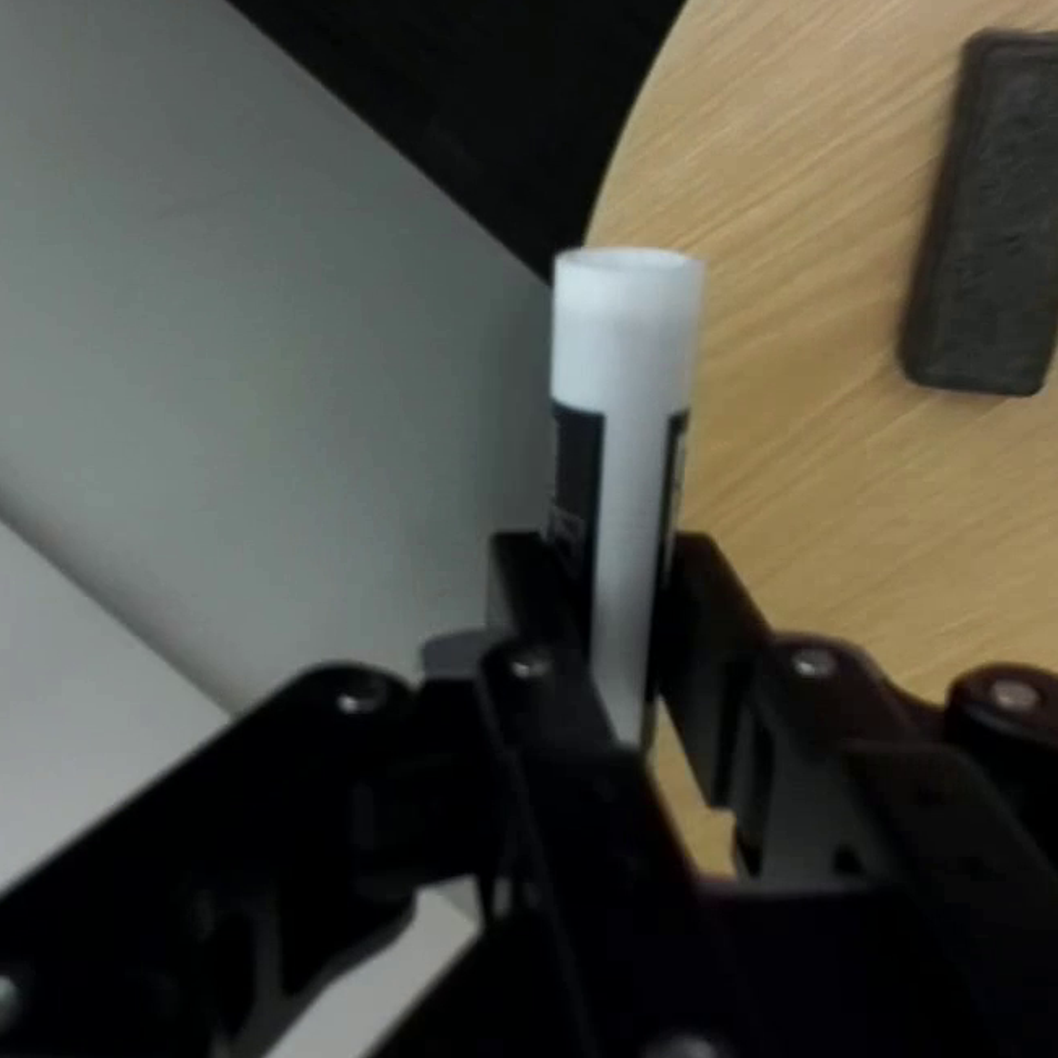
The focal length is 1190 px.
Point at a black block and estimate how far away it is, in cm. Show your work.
Pixel: (1016, 215)
Endpoints: (972, 394), (1053, 31)
Size in the image = √((1053 − 972)² + (394 − 31)²) = 372 px
Physical size ≈ 12.9 cm
Depth = focal length × physical size ÷ size in the image = 1190 × 12.9 ÷ 372 = 41.3 cm
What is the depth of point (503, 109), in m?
1.21
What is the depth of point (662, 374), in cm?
14.5
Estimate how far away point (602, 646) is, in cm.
15.4
